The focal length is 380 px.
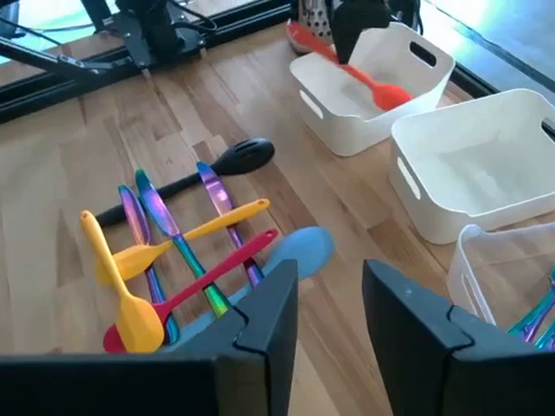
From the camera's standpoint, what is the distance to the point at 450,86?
572 millimetres

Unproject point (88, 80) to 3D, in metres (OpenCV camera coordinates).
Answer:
(-0.321, -0.218, 0.652)

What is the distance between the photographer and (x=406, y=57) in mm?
555

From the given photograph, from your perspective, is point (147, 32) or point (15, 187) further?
point (147, 32)

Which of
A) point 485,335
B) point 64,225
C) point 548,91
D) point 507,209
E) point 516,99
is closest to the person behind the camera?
point 485,335

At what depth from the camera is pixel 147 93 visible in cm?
64.1

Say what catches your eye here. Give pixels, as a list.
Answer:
- orange utensil [365, 80]

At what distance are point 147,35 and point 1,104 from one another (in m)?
0.267

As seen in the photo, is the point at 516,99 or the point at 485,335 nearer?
the point at 485,335

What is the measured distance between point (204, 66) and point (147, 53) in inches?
3.92

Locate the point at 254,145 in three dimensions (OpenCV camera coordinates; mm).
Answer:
(-30, -88, 525)

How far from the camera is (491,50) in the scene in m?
2.029

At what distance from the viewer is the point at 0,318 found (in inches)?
16.95

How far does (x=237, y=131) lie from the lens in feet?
1.852

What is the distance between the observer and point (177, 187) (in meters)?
0.503

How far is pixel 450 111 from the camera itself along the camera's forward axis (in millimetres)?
432

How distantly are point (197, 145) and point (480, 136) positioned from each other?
39.4 centimetres

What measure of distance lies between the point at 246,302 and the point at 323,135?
46.0 cm
